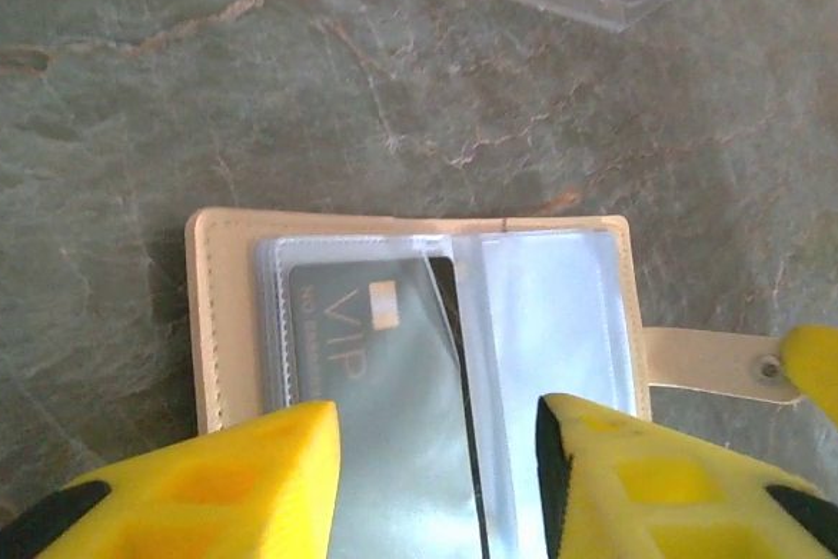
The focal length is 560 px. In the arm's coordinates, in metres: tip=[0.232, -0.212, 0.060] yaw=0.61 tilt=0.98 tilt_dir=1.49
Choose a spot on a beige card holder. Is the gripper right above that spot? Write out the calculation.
Beige card holder: at (737, 365)
Where the gripper would land: (290, 407)
Error right in the image ~ 0.150 m
Error up in the image ~ 0.007 m
Image right, in the arm's axes = (cos(yaw), sin(yaw)) = (cos(0.61), sin(0.61)) = (0.820, 0.573)
Image up, in the arm's axes = (-sin(yaw), cos(yaw)) = (-0.573, 0.820)
Move = error right * image right + error up * image up = 0.150 * (0.820, 0.573) + 0.007 * (-0.573, 0.820) = (0.119, 0.092) m
New position = tip + move = (0.232, -0.212) + (0.119, 0.092) = (0.351, -0.120) m
Distance to move = sqrt(0.119**2 + 0.092**2) = 0.150 m
Lined up (within 0.02 m)? 0.150 >= 0.02, so no
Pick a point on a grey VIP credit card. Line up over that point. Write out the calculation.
Grey VIP credit card: at (376, 330)
Where the gripper would land: (290, 407)
Error right in the image ~ 0.013 m
Error up in the image ~ 0.017 m
Image right, in the arm's axes = (cos(yaw), sin(yaw)) = (cos(0.61), sin(0.61)) = (0.820, 0.573)
Image up, in the arm's axes = (-sin(yaw), cos(yaw)) = (-0.573, 0.820)
Move = error right * image right + error up * image up = 0.013 * (0.820, 0.573) + 0.017 * (-0.573, 0.820) = (0.001, 0.021) m
New position = tip + move = (0.232, -0.212) + (0.001, 0.021) = (0.233, -0.191) m
Distance to move = sqrt(0.001**2 + 0.021**2) = 0.021 m
Lined up already (within 0.02 m)? 0.021 >= 0.02, so no
